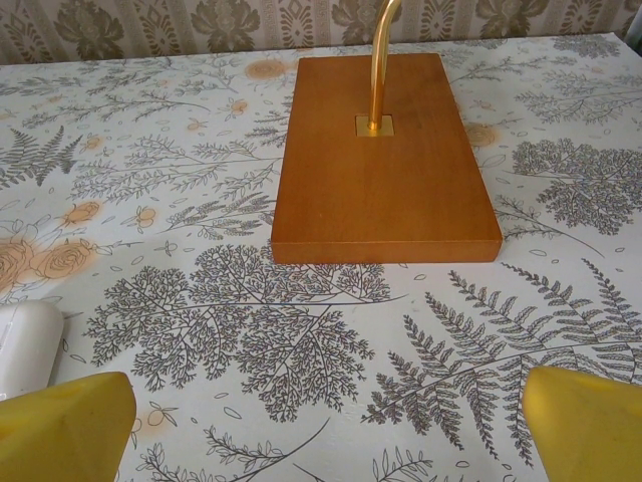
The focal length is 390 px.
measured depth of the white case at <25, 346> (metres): 0.171
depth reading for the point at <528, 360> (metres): 0.176
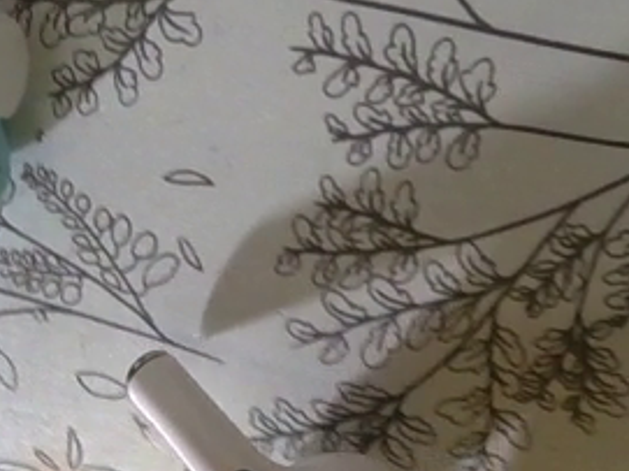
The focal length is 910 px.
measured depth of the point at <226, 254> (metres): 0.093
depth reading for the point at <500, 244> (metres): 0.085
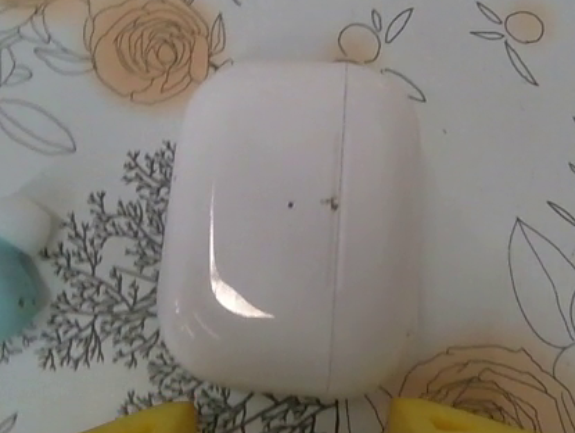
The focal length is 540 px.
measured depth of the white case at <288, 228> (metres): 0.089
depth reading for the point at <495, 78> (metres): 0.117
